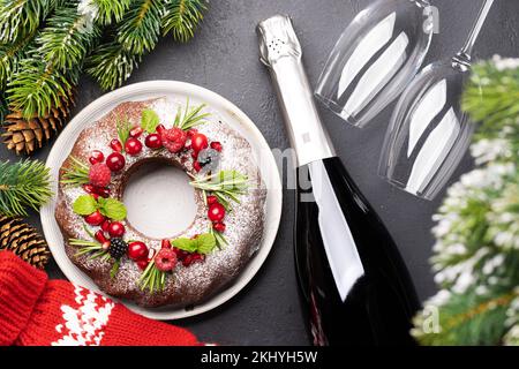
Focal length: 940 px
Operator: longest dimension the rosemary sprig at x=223, y=186
Report lengths in m. Number only.
Robot: 0.049
Operator: Tell me how long the bottle neck at x=293, y=90 is, end to end. Report lengths in m. Number only.
Robot: 0.123
Operator: Ignore everything else; how wide is the wine glass bowl at x=428, y=130? Report lengths in m. Number only.
Robot: 0.063
Operator: Is the bottle neck at x=293, y=90 small enough across to fit a 0.01 m opening?
Robot: No
Operator: So how long's the wine glass bowl at x=428, y=130? Report lengths in m. Number only.
Robot: 0.108
Operator: is the white ceramic plate thinner than 0.12 m across
Robot: No
